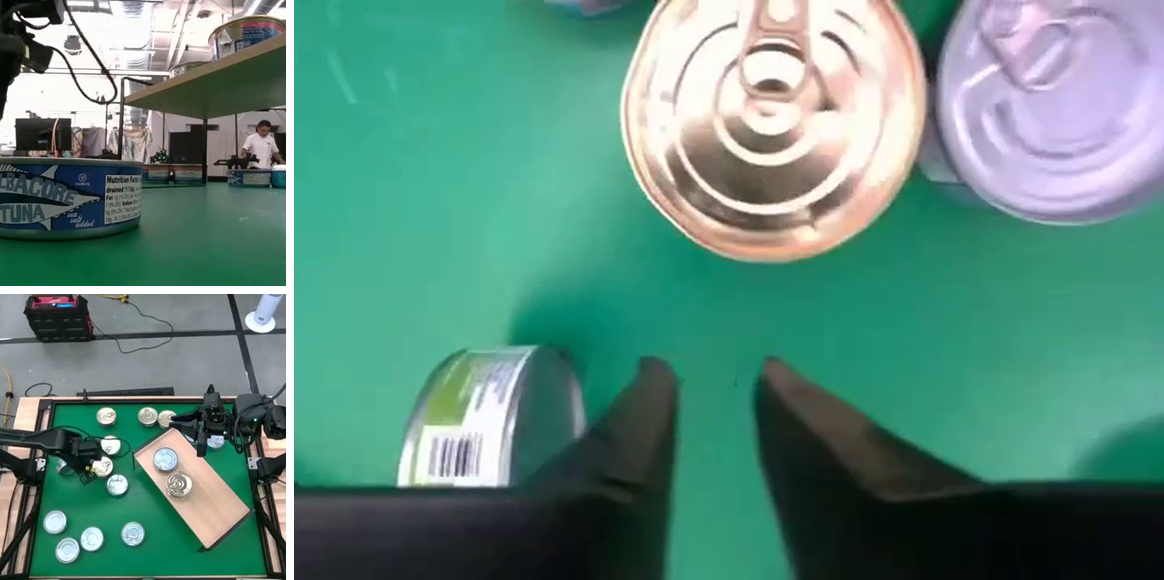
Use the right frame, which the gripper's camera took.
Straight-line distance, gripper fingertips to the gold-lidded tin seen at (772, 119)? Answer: approx. 0.083 metres
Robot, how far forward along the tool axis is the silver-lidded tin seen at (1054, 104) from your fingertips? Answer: approx. 0.069 metres
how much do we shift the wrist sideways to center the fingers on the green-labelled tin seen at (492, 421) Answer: left by 0.055 metres
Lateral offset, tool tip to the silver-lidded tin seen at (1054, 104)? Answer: right by 0.107 metres
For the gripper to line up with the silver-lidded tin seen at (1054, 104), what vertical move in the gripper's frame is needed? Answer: up by 0.056 metres
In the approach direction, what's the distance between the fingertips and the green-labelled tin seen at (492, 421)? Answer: approx. 0.021 metres
